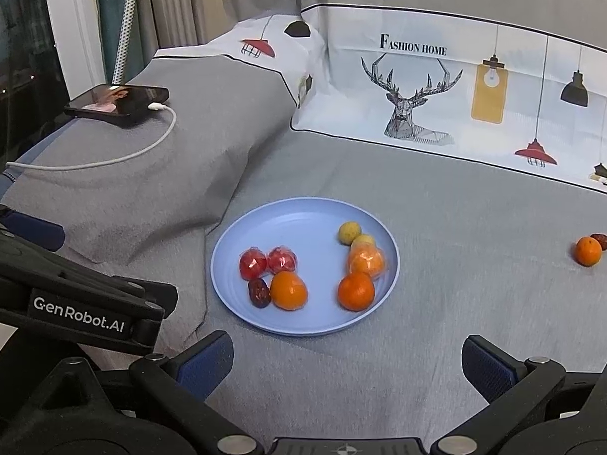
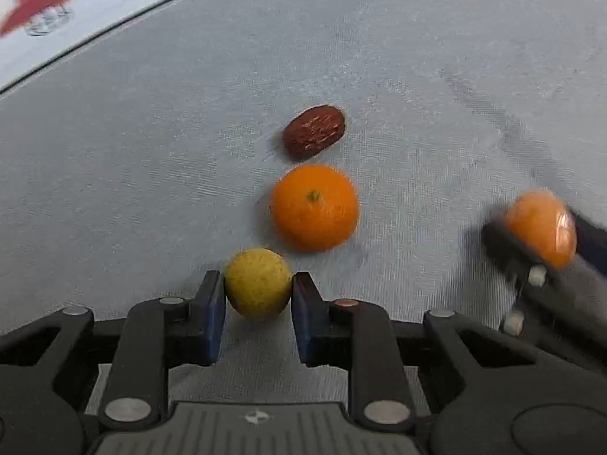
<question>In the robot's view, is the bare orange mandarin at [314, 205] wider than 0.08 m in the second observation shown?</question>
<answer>no</answer>
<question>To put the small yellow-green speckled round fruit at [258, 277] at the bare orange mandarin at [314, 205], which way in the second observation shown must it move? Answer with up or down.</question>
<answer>up</answer>
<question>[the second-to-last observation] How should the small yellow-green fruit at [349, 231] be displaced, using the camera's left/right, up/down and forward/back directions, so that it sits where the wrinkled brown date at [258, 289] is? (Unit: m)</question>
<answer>0.092 left, 0.061 down, 0.064 back</answer>
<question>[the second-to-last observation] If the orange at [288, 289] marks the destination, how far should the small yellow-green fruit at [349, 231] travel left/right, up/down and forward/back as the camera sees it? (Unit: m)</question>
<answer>0.058 left, 0.059 down, 0.073 back</answer>
